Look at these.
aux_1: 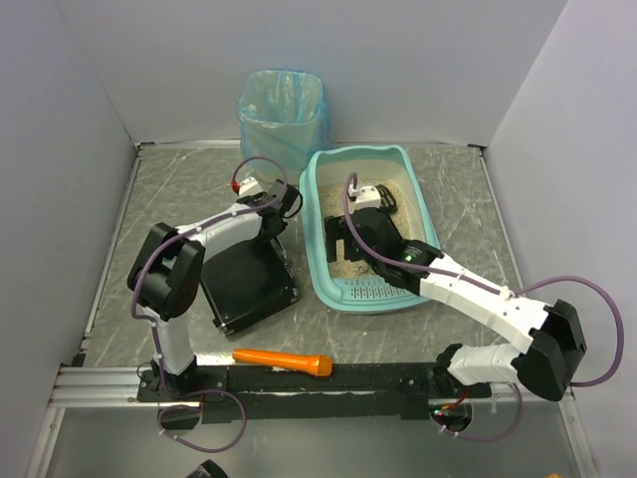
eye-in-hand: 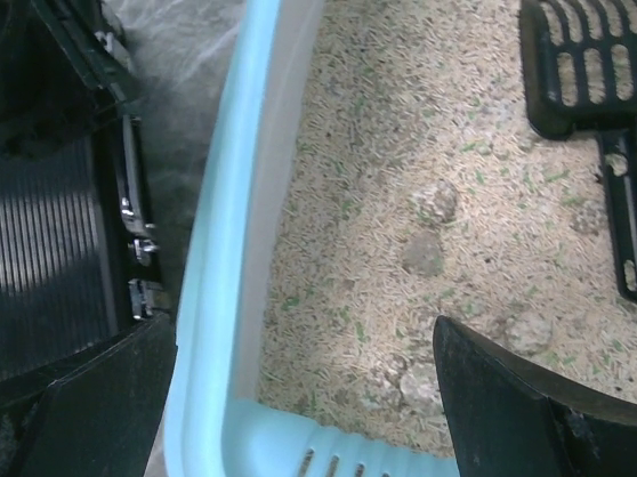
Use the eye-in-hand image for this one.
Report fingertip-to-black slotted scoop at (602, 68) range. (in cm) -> Roughly 26.8 cm
